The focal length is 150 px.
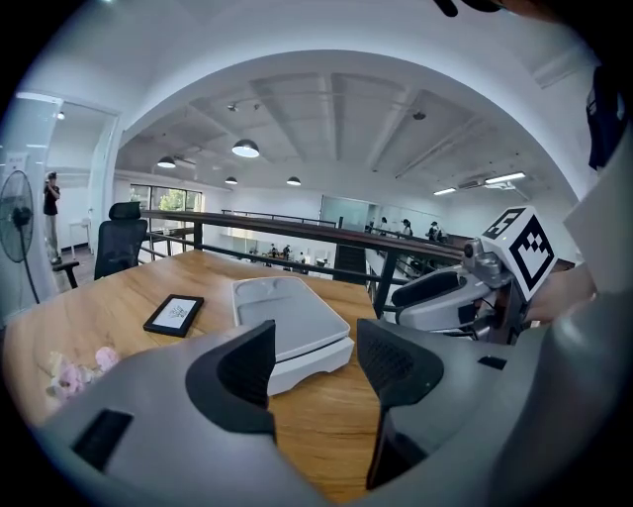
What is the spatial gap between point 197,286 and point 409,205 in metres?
7.10

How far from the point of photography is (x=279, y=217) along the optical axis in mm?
6161

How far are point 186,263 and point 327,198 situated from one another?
5.93m

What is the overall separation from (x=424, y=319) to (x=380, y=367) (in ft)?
0.34

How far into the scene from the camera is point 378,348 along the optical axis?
0.07m

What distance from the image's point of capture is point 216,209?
5858 millimetres

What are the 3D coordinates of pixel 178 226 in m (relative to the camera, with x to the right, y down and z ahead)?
(-5.403, -0.968, 4.593)

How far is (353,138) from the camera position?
3.71 metres

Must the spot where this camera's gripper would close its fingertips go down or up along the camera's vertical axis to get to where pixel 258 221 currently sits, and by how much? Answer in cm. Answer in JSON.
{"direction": "up", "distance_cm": 22.5}

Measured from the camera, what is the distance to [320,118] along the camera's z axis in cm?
298.1

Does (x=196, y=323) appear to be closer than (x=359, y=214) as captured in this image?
Yes

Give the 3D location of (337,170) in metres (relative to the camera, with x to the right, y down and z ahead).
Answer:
(0.825, -3.154, 5.448)

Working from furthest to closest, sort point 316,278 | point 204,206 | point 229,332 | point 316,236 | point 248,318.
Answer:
point 204,206 → point 316,236 → point 316,278 → point 248,318 → point 229,332

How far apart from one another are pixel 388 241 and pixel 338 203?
562.0 cm

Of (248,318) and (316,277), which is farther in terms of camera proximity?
(316,277)

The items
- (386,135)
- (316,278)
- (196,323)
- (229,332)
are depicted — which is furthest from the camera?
(386,135)

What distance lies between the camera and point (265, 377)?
69 mm

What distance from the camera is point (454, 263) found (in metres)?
0.70

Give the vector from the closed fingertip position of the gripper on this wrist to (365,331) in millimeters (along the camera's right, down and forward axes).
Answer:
(23, -3, -25)

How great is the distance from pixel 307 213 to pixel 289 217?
30.14 inches

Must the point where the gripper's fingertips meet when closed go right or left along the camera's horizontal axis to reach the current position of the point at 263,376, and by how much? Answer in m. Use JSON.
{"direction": "left", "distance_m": 0.038}

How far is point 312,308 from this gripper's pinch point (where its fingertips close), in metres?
0.23

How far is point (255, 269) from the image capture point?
68.4 centimetres

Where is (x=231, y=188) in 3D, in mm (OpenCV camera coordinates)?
(-3857, -2841, 6006)

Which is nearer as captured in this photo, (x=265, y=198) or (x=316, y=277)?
(x=316, y=277)

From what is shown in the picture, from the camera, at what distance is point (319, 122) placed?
3152 mm

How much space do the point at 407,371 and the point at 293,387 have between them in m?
0.26
